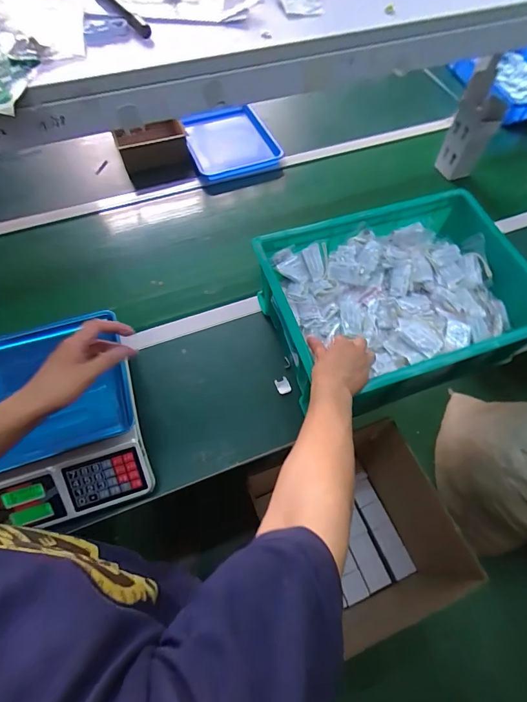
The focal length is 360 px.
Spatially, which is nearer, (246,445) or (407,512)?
(246,445)

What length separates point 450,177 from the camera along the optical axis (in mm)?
1059

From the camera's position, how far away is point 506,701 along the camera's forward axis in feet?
3.334

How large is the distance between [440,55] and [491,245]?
358 millimetres

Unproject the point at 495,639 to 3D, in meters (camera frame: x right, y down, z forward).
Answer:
(0.723, 0.901, 1.095)

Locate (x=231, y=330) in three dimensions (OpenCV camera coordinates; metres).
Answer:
(-0.070, -0.046, 0.812)

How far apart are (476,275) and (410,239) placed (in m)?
0.158

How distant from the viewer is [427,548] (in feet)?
3.604

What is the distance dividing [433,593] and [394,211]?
0.838 meters

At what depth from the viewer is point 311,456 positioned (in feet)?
1.190

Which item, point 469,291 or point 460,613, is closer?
point 469,291

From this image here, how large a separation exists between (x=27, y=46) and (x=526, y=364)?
6.814 feet

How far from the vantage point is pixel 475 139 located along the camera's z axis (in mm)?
1001

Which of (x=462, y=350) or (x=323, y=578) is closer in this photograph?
(x=323, y=578)

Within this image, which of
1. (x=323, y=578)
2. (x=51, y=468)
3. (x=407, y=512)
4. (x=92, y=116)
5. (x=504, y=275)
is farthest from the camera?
(x=407, y=512)

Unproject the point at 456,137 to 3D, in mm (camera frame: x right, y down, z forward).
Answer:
(537, -592, 992)

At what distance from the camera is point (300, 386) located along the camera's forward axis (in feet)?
2.392

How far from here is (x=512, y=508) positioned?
1068 mm

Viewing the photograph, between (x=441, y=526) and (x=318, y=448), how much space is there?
0.977 m

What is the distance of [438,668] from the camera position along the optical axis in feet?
3.645

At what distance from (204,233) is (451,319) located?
656mm

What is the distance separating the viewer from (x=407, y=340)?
68.5 cm

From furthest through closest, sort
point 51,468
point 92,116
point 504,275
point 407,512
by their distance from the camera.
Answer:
point 407,512
point 504,275
point 51,468
point 92,116
